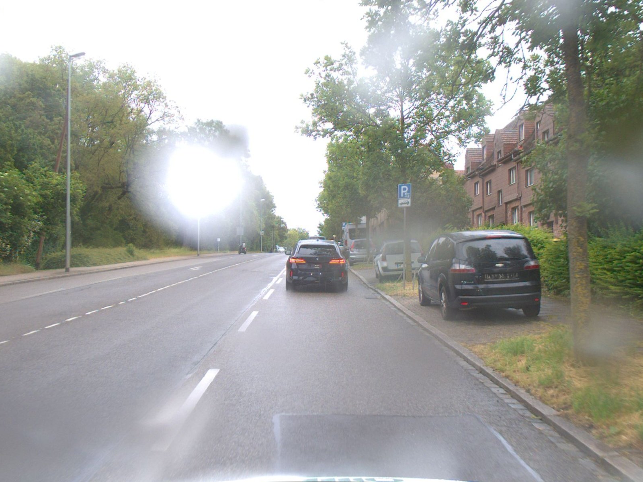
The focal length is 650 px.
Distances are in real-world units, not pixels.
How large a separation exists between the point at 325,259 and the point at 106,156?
161 ft

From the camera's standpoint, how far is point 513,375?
737cm

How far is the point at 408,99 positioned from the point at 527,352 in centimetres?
1491

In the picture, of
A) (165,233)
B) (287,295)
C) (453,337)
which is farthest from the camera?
(165,233)

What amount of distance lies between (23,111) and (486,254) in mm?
41778

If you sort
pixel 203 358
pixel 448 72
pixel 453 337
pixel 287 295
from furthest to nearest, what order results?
pixel 287 295 > pixel 453 337 > pixel 448 72 > pixel 203 358

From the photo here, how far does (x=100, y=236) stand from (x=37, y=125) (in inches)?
807

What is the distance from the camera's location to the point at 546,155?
48.8 ft

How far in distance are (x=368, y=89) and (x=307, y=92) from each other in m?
2.20

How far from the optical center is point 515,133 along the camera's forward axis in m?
47.7

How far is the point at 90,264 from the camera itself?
123 feet

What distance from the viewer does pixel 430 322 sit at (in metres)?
12.2

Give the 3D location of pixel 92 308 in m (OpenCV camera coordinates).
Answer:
(-5.04, 1.41, 14.27)

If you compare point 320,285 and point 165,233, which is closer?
point 320,285

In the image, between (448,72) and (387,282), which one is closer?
(448,72)

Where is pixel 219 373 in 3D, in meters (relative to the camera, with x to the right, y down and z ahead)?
(-1.17, 1.45, 7.44)

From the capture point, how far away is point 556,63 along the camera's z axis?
27.7 ft

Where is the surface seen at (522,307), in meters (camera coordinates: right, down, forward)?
(3.85, 1.22, 12.46)

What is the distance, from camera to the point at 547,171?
572 inches

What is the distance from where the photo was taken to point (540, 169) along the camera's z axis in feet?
48.4

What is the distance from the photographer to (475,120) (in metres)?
20.3

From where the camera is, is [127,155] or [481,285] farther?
[127,155]

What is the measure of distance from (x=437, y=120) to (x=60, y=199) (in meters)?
21.2
